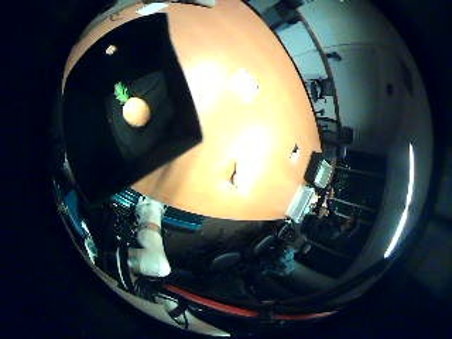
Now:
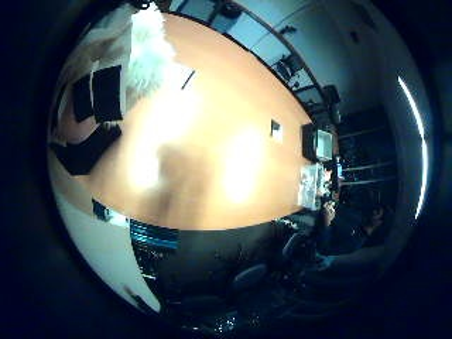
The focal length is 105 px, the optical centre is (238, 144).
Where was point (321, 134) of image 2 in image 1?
[324, 164]
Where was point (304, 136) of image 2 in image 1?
[311, 161]
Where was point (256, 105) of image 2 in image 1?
[289, 129]
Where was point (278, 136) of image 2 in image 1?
[294, 157]
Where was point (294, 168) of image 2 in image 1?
[294, 185]
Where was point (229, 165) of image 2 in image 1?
[258, 175]
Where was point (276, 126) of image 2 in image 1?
[296, 149]
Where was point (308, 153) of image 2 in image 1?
[308, 176]
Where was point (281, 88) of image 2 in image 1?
[310, 115]
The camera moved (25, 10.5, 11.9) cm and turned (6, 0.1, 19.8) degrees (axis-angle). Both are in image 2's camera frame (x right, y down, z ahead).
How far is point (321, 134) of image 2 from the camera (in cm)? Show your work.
In image 1: (324, 164)
Lens distortion: too large to triangulate
Depth by eye ≈ 113.8 cm
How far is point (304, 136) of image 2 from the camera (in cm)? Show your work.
In image 1: (311, 161)
Lens distortion: too large to triangulate
Depth by eye ≈ 110.3 cm
